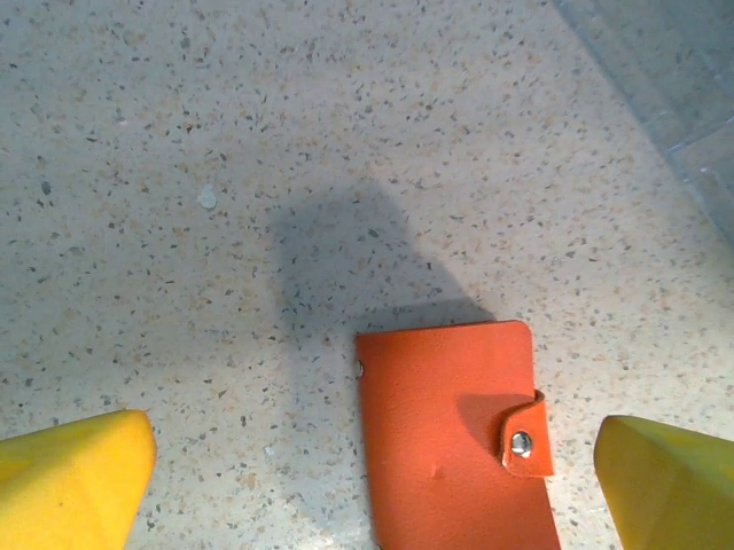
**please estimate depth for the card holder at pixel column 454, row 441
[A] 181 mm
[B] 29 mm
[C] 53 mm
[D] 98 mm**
[A] 181 mm

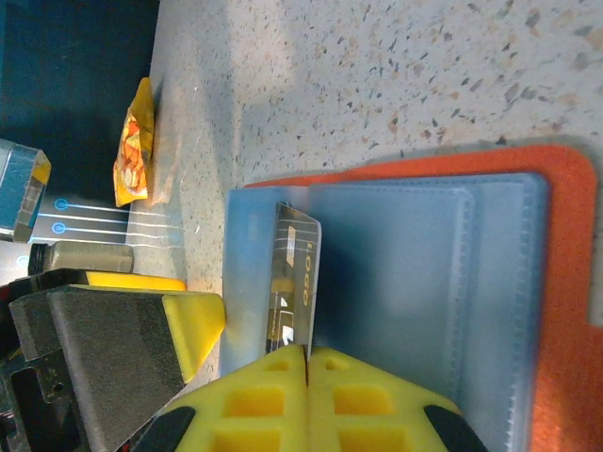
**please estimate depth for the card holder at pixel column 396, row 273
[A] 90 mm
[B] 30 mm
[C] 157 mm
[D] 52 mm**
[A] 90 mm

